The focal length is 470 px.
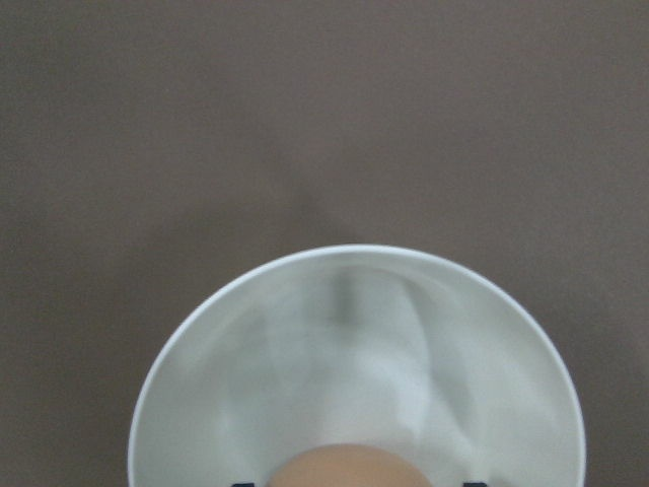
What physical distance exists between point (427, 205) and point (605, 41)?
0.269 feet

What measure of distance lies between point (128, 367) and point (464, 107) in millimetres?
148

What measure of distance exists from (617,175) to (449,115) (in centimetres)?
6.3

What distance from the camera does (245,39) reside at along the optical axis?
0.157 metres

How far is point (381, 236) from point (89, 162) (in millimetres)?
103

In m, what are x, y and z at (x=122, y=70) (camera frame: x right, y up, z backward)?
(-0.068, 0.059, -0.157)

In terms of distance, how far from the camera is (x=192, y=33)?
0.157 m

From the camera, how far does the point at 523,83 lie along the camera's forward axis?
6.32 inches

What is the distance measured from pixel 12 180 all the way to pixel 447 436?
0.175m

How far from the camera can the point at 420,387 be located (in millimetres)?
167

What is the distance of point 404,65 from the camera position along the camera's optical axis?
0.522 ft

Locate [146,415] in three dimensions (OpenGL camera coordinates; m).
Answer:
(-0.047, -0.044, -0.124)

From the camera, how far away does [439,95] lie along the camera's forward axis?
16.0cm

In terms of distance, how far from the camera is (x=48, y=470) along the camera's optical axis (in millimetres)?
170

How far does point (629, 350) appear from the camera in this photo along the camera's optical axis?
6.71 inches

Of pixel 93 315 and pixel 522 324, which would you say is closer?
pixel 522 324

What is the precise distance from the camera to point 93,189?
161 millimetres

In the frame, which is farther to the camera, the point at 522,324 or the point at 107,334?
the point at 107,334

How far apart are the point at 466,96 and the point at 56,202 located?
0.474ft

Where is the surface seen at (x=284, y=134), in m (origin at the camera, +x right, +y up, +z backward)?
(-0.014, 0.038, -0.160)

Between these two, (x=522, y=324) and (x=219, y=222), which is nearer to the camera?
(x=522, y=324)
